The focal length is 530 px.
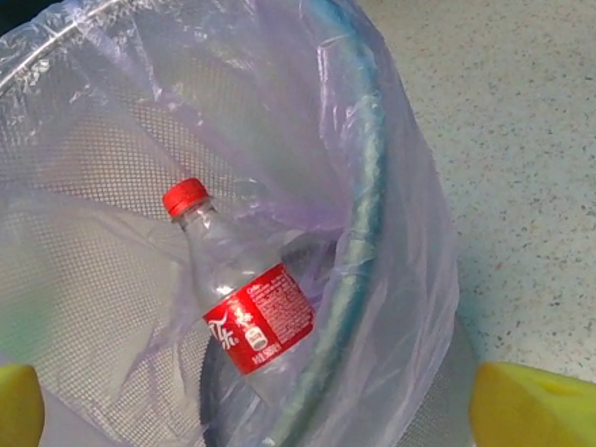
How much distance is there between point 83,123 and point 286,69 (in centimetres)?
13.8

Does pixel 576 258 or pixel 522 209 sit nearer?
pixel 576 258

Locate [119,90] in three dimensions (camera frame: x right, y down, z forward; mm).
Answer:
(-100, -75, 286)

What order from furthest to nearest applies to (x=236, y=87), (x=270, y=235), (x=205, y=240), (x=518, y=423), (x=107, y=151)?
(x=270, y=235), (x=205, y=240), (x=107, y=151), (x=236, y=87), (x=518, y=423)

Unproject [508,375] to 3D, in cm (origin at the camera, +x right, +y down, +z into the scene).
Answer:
(3.3, 2.4, 8.7)

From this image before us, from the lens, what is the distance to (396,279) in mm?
136

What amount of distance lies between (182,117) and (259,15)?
0.11m

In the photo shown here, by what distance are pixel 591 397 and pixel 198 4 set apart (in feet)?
0.70

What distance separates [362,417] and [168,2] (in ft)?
0.65

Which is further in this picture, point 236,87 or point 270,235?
point 270,235

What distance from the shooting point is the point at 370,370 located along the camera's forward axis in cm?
13.3

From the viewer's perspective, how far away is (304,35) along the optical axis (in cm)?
18.3

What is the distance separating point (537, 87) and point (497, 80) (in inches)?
1.28

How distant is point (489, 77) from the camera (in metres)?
0.47

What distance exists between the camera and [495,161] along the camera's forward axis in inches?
17.04

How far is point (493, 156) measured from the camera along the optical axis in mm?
435

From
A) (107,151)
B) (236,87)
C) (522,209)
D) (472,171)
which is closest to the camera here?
(236,87)

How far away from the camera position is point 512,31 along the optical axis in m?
0.48

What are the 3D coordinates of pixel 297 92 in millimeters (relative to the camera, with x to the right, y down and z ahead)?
(-1, -60, 240)

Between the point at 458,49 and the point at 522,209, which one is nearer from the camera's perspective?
the point at 522,209

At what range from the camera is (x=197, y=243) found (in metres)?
0.35

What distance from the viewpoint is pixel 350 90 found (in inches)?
5.94
